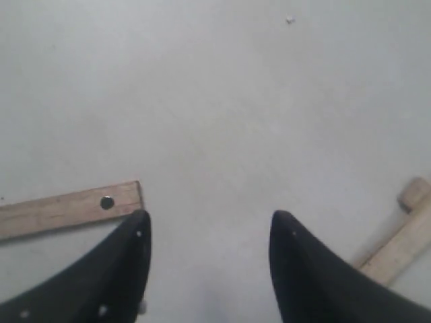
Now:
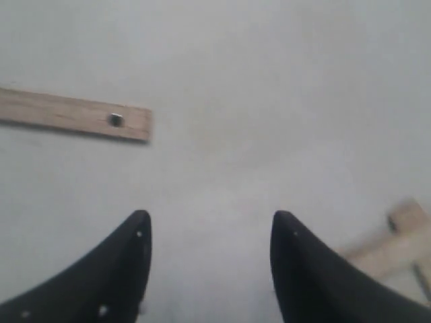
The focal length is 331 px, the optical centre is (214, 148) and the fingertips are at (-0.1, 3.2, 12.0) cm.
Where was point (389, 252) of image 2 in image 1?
[411, 233]
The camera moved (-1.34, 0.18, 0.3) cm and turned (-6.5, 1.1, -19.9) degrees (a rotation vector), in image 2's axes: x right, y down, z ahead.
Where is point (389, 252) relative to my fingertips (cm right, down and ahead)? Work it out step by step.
Same point in image 1: (411, 233)
Lens distortion: small
Corrected for the turn = (411, 233) rotated by (6.5, -1.1, 19.9) degrees = (364, 252)
Parallax in x = 364 - 389 = -25 px
Pixels from centre = 364 - 214 = 150 px
Depth = (focal length × move right - pixels from centre × move ahead) / parallax = (331 × (-1.34) - 150 × 0.3) / (-25) = (-443.54 - 45) / (-25) = -488.54 / (-25) = 19.5 cm
Right of the camera ≈ 10.1 cm
Down from the camera ≈ 6.1 cm
From the fingertips = (right, down, depth) - fingertips = (10.1, 6.1, 19.5) - (-0.1, 3.2, 12.0) = (10.2, 2.9, 7.5) cm
Is that point where the fingertips would close? no
